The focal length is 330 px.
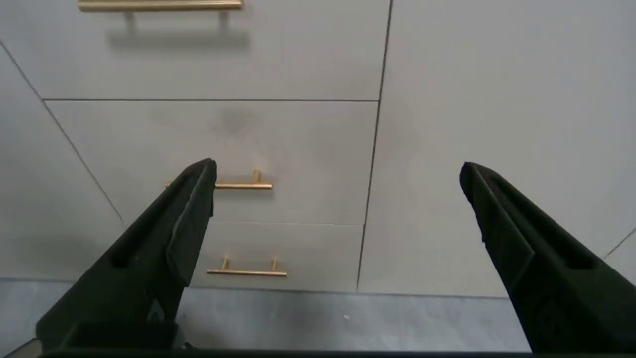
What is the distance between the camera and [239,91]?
0.348m

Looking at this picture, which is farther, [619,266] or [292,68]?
[619,266]

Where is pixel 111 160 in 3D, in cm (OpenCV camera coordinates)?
(-27.3, -2.6, 42.9)

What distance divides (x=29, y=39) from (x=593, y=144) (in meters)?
0.620

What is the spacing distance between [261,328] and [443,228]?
1.493 ft

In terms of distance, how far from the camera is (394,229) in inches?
20.22

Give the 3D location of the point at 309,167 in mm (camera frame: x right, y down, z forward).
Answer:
(-9, -16, 424)

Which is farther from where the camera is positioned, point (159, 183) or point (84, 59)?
point (159, 183)

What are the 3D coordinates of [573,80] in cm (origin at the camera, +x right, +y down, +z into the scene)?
(25.7, -10.0, 31.9)

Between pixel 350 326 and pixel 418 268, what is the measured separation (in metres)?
0.219

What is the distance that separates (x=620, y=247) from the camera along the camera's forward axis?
0.542 meters

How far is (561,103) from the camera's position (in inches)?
13.40

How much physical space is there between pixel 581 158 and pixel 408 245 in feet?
0.872

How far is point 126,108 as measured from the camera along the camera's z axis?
0.370 m

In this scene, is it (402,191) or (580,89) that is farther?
(402,191)

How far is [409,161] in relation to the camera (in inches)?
16.16

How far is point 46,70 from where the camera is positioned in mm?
337

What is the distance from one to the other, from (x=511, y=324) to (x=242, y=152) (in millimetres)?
688

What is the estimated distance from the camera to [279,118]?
37.1cm

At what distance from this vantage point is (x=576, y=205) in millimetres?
464

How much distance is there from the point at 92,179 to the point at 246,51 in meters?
0.314
